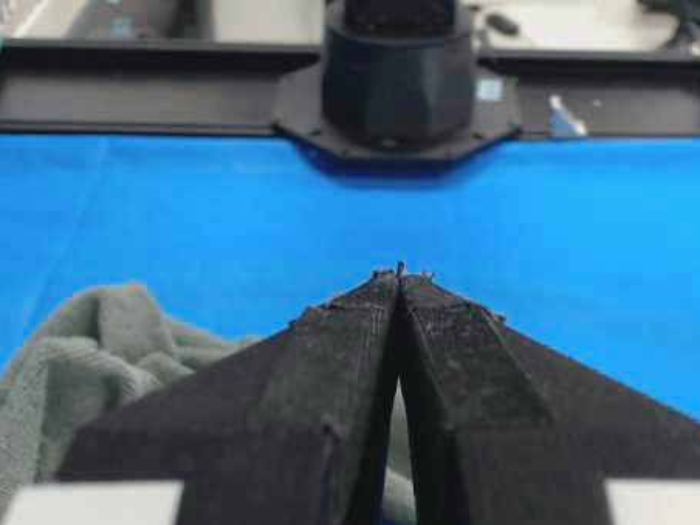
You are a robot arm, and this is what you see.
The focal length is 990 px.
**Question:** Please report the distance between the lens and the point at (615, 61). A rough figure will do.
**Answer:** It's roughly 84 centimetres from the lens.

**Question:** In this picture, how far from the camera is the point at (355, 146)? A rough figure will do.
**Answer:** It's 70 centimetres away.

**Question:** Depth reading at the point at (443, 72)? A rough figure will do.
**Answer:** It's about 67 centimetres away.

